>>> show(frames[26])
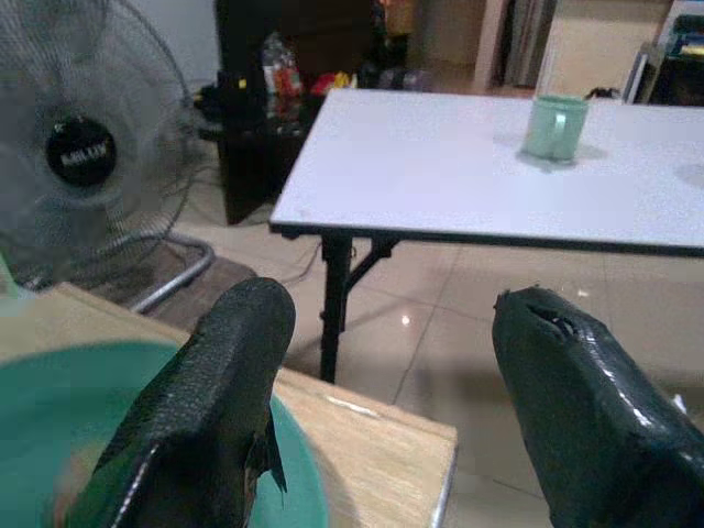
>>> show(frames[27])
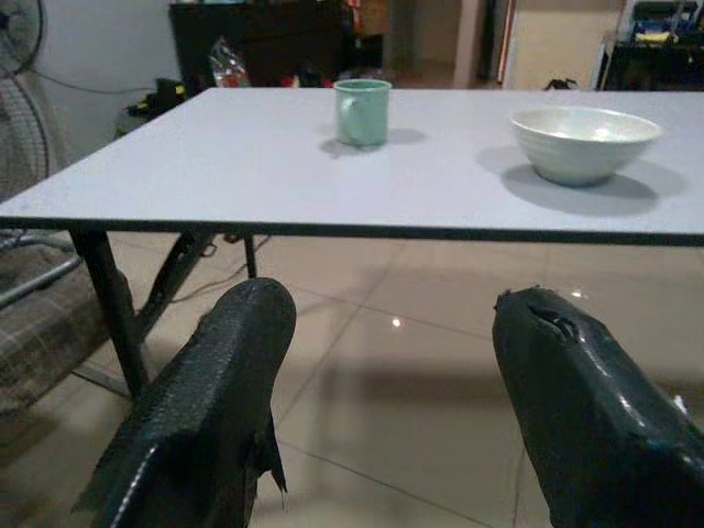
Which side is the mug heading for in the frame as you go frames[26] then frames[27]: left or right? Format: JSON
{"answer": "left"}
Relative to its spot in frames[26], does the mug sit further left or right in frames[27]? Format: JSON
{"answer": "left"}
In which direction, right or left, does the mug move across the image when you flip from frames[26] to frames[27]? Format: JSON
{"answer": "left"}
